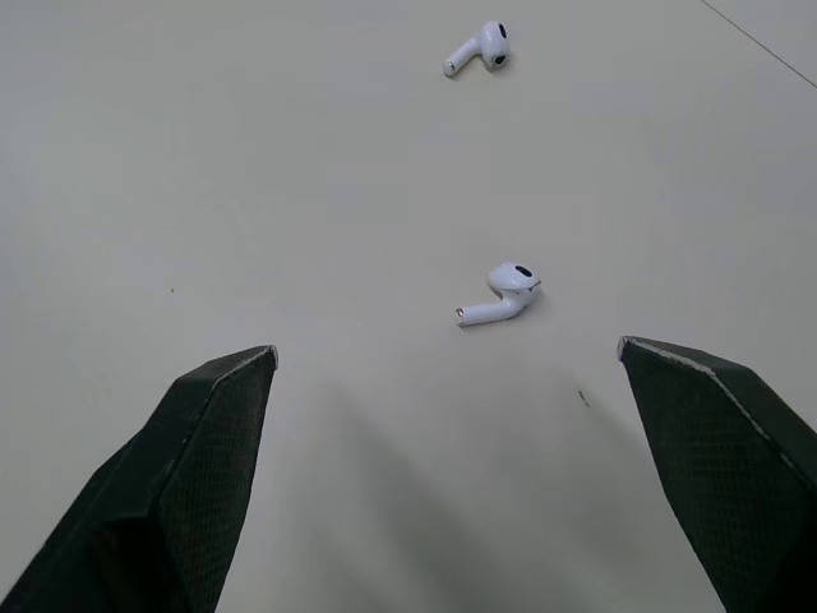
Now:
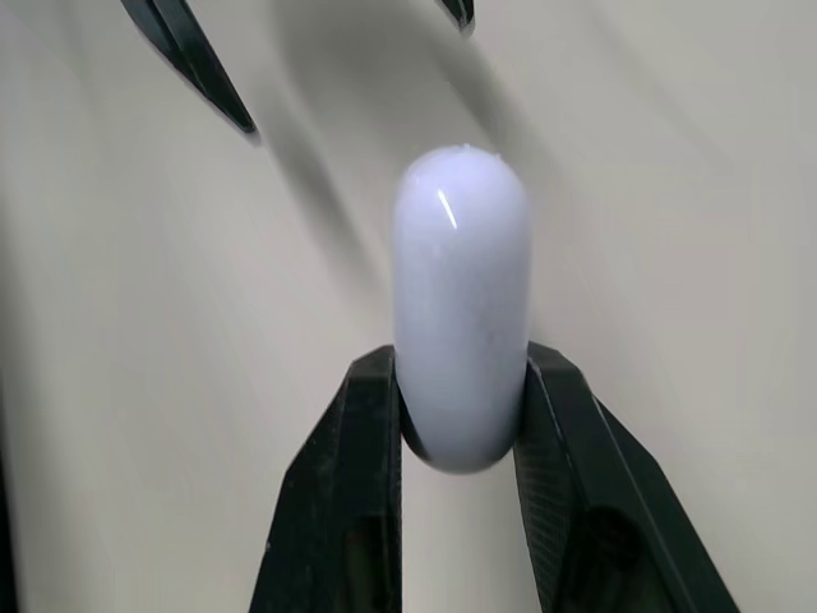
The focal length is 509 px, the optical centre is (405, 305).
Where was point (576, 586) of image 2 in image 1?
on the gripper
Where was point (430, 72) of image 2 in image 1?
out of view
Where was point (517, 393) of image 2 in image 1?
out of view
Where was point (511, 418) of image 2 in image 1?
out of view
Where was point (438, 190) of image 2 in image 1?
out of view
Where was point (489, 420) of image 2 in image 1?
out of view
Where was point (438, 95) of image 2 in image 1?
out of view
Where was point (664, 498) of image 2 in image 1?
on the gripper
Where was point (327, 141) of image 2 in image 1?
out of view
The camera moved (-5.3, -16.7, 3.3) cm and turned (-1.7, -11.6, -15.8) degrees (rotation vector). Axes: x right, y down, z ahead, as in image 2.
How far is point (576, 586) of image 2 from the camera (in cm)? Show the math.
Match in image 1: it moves with the camera, so can't triangulate
Estimated depth ≈ 6.4 cm
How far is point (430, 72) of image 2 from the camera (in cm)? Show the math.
Match in image 1: out of view, so can't triangulate
Estimated depth ≈ 23.4 cm
